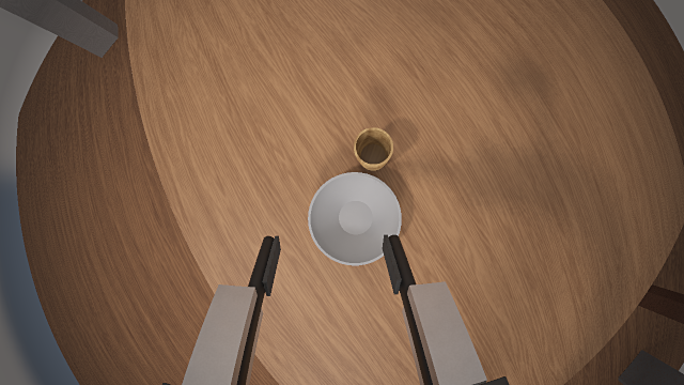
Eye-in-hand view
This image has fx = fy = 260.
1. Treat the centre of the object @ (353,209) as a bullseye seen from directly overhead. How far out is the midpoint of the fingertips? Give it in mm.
9 mm
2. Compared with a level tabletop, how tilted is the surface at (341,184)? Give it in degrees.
47°
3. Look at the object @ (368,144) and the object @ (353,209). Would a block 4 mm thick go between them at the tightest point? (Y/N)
Y
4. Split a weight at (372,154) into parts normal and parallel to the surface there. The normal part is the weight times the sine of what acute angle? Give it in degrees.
90°
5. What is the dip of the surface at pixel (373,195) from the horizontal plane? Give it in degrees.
41°
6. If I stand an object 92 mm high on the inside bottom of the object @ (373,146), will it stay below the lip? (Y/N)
N
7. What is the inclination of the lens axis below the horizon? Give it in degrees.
83°
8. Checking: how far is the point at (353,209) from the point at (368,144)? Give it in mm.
72 mm
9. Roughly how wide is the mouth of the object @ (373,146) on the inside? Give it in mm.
32 mm
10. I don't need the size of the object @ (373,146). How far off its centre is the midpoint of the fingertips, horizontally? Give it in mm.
76 mm
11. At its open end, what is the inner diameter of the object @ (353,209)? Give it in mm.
88 mm
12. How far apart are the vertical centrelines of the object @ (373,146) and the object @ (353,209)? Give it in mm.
69 mm
